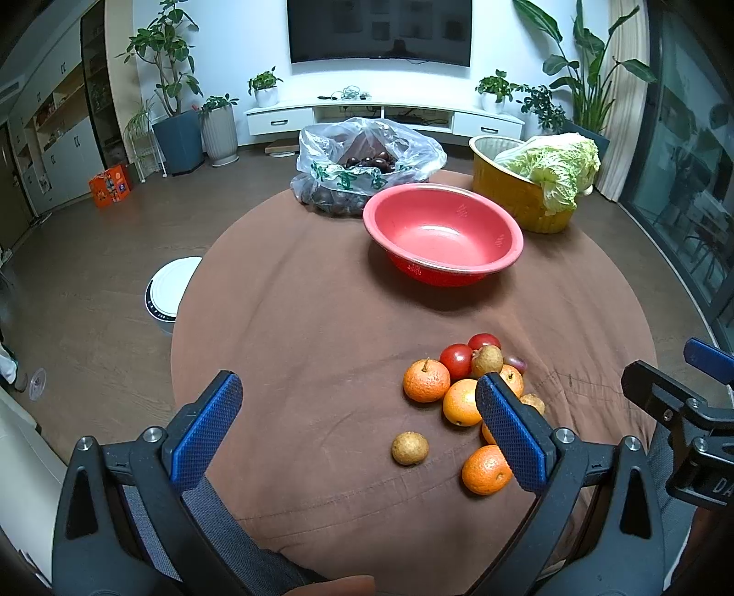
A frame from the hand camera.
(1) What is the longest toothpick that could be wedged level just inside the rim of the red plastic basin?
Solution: 18 cm
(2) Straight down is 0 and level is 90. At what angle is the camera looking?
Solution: 43°
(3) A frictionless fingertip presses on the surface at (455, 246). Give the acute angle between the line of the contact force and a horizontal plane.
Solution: 89°
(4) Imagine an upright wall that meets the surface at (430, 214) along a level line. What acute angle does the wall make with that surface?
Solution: 34°
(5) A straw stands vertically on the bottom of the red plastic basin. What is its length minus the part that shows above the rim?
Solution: 6 cm
